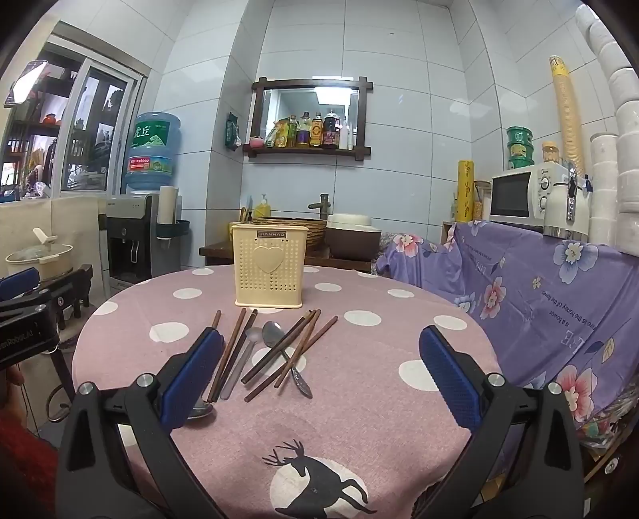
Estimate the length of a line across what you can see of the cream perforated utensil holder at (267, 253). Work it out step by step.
Actual span ≈ 12.8 cm
Edge pixels: (234, 265), (302, 267)
Apparent span = √((302 - 234)² + (267 - 265)²) = 68 px
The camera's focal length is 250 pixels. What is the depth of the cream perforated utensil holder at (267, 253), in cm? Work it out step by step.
Depth = focal length · actual span / apparent span = 250 · 12.8 / 68 = 47.1 cm
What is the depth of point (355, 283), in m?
0.667
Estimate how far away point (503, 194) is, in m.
0.854
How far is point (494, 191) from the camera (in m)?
0.929
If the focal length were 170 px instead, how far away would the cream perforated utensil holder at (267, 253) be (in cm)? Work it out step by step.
Depth = focal length · actual span / apparent span = 170 · 12.8 / 68 = 32.0 cm
